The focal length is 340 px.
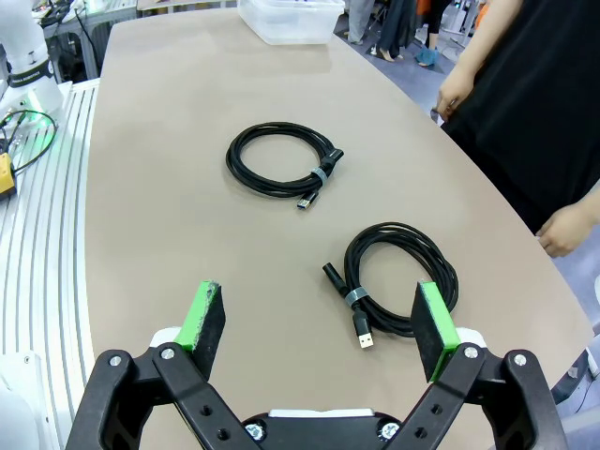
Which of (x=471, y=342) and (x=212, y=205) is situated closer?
(x=471, y=342)

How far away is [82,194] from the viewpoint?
1.832 ft

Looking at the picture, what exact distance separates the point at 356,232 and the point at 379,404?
0.653 ft

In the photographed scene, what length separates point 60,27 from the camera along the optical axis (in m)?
1.200

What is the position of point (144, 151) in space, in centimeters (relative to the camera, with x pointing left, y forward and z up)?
(22.3, 43.7, 11.6)

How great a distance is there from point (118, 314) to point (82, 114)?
69.5cm

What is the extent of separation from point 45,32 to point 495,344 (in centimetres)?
214.8

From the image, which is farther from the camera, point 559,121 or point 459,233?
point 559,121

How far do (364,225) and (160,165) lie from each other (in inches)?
10.97

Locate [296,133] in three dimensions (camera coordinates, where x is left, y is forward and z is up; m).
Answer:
(0.008, 0.492, 0.149)

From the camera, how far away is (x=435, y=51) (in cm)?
305.3

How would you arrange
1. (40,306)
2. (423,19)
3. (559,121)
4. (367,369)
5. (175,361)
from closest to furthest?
(175,361) < (367,369) < (40,306) < (559,121) < (423,19)

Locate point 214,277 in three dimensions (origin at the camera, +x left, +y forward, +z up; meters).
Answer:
(0.090, 0.336, -0.045)

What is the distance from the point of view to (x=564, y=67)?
417 mm

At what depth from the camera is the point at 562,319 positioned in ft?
1.178

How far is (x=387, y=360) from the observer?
1.007ft

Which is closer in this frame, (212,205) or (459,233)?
(212,205)

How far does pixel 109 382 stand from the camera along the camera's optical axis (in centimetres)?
7.6

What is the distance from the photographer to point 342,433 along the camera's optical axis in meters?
0.069

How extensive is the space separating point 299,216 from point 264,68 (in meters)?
0.393

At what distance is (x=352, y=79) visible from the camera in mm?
648

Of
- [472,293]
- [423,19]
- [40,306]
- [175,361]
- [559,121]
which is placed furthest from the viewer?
[423,19]

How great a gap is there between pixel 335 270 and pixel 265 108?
12.72 inches
